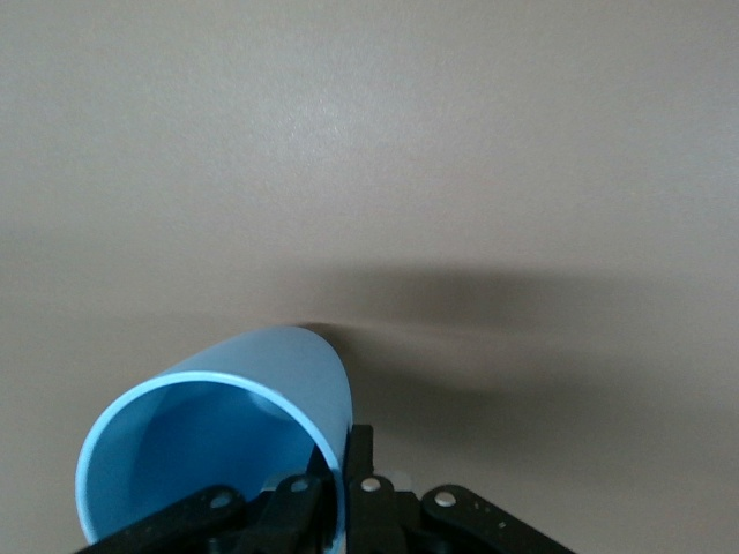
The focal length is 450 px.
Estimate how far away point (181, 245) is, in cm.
23.9
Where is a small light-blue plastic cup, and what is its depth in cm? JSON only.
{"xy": [237, 416], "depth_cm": 20.5}
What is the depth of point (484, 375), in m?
0.25
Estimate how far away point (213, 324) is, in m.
0.25
